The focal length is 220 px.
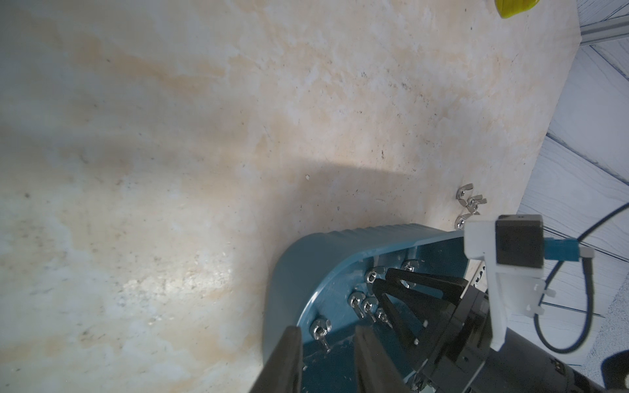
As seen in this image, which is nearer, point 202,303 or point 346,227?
point 202,303

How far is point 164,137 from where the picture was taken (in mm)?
118

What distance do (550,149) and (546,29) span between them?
1.020 feet

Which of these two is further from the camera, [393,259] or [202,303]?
[393,259]

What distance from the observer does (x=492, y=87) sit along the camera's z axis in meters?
0.321

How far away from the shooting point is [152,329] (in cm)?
14.1

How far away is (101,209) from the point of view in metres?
0.111

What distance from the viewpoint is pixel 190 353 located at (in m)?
0.159

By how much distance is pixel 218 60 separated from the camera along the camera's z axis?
123mm

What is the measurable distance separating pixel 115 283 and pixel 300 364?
0.114 m

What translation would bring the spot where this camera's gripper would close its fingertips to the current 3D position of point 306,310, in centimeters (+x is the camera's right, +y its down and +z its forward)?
(-0.8, 0.6, 3.0)

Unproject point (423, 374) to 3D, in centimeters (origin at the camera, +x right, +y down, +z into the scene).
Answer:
(8.4, 12.9, 18.0)

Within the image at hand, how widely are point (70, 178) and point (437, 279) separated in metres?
0.272

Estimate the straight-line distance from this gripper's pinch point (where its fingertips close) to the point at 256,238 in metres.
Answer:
0.089

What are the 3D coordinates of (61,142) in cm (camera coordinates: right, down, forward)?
(-11.6, -2.6, 9.8)

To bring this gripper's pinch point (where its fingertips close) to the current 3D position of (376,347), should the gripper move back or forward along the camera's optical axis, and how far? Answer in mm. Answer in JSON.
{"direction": "back", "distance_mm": 17}

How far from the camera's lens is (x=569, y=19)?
0.431 meters

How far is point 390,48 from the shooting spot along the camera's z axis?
191 millimetres

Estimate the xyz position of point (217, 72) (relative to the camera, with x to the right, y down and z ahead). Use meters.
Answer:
(-0.058, -0.070, 0.124)

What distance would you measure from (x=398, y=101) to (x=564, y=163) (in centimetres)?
63.2

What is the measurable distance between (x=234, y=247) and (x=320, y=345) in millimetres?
150

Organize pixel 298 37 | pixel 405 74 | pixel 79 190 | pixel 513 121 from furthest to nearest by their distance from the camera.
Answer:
1. pixel 513 121
2. pixel 405 74
3. pixel 298 37
4. pixel 79 190

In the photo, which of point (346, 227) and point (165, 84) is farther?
point (346, 227)

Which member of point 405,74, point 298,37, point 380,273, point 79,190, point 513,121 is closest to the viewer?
point 79,190

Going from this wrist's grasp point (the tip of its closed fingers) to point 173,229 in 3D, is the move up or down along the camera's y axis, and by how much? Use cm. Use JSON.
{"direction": "up", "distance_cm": 3.7}

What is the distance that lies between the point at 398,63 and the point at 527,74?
13.88 inches

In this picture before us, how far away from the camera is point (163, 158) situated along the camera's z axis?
12.0cm
